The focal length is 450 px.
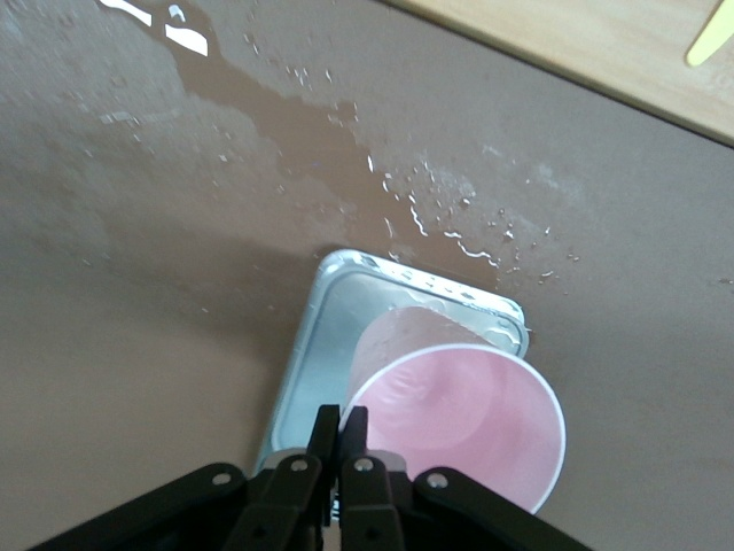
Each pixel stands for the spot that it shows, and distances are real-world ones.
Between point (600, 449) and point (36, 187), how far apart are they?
452 mm

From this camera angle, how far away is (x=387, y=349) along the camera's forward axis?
15.8 centimetres

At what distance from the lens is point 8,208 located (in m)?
0.272

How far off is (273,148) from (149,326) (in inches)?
5.76

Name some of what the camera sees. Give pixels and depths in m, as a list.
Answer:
- cup (459, 425): 0.207 m

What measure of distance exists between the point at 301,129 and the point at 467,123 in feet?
0.348

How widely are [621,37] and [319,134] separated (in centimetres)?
19.4

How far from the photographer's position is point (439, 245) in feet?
0.999

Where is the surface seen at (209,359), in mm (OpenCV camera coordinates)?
(-113, 56, 311)

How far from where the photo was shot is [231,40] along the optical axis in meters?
0.259

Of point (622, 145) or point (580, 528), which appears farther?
point (580, 528)

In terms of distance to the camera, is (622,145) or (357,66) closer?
(357,66)

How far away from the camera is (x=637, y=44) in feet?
0.888

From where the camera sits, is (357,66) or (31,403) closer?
(357,66)

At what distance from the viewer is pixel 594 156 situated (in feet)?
0.980

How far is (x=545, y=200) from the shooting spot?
0.996 feet

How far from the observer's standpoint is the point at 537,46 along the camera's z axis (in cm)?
26.8

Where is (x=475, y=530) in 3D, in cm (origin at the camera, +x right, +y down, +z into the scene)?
(2.2, 5.4, 9.4)
